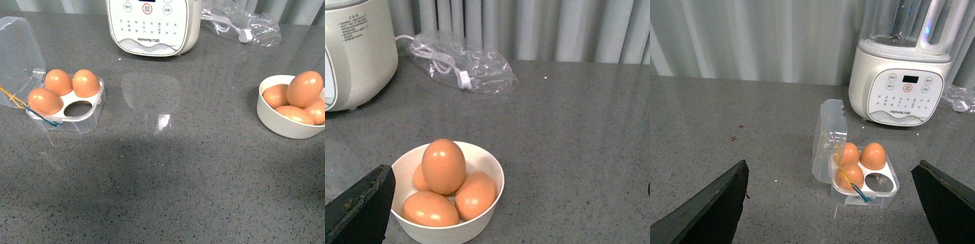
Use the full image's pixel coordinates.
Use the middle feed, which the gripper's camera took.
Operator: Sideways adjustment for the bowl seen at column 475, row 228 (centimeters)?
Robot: left by 2.2 centimeters
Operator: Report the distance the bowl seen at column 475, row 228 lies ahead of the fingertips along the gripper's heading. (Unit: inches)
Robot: 4.5 inches
